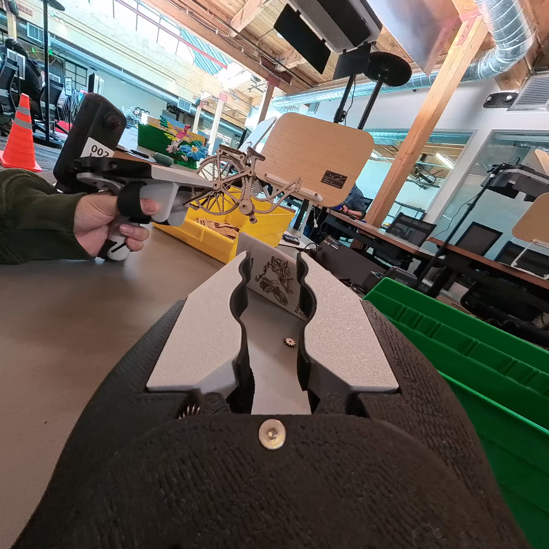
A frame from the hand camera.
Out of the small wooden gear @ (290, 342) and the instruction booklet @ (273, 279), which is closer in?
the small wooden gear
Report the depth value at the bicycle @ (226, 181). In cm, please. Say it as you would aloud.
twenty-six centimetres
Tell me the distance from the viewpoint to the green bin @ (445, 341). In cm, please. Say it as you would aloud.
thirty-two centimetres
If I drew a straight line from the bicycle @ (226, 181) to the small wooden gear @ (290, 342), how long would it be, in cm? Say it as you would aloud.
twenty centimetres
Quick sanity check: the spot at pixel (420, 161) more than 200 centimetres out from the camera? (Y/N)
Y
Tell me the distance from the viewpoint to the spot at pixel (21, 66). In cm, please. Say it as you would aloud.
three hundred thirty-two centimetres
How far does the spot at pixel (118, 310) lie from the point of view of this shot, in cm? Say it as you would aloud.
twenty-three centimetres
